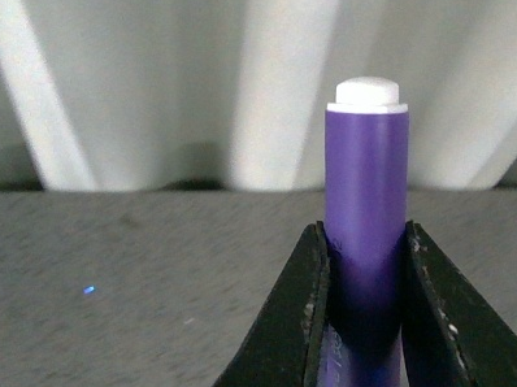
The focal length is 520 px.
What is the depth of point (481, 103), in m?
0.371
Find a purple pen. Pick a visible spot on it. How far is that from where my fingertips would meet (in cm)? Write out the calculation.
Where the fingertips would meet: at (356, 245), depth ≈ 10.2 cm
Purple pen: at (368, 122), depth ≈ 8.7 cm
Forward = object depth - fingertip depth = 8.7 - 10.2 = -1.5 cm
Right of the fingertips ≈ 0.1 cm
Down from the fingertips ≈ -2.4 cm
Distance = √(forward² + right² + down²) = √((-1.5)² + 0.1² + (-2.4)²) = 2.8 cm
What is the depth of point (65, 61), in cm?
28.5
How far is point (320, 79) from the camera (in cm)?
31.6
